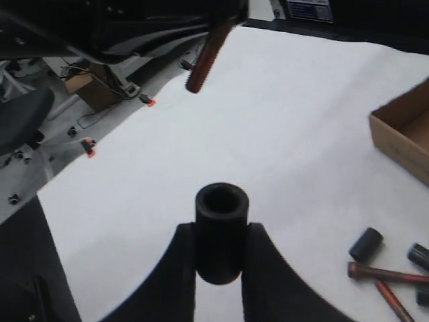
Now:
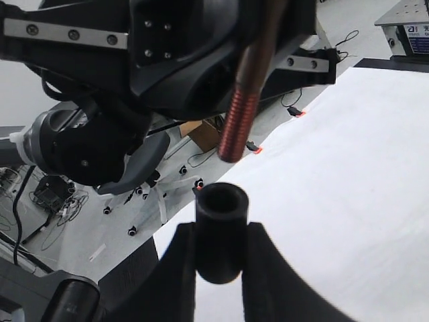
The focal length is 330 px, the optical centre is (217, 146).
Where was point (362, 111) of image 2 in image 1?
[248, 66]
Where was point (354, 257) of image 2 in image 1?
hidden
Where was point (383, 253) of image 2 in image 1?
[260, 186]
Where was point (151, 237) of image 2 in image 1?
[35, 197]
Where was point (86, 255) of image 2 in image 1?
out of view
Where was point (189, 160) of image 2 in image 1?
[79, 121]
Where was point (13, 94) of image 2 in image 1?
out of view
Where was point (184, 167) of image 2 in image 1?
[72, 128]
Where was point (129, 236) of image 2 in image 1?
[10, 205]
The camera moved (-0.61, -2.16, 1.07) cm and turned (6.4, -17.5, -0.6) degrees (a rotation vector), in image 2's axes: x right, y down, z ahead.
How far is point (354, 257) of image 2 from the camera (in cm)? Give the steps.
Same point in image 1: hidden, so can't triangulate
Estimated depth ≈ 42.1 cm
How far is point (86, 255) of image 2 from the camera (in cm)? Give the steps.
Same point in image 1: out of view, so can't triangulate
Estimated depth ≈ 275.1 cm
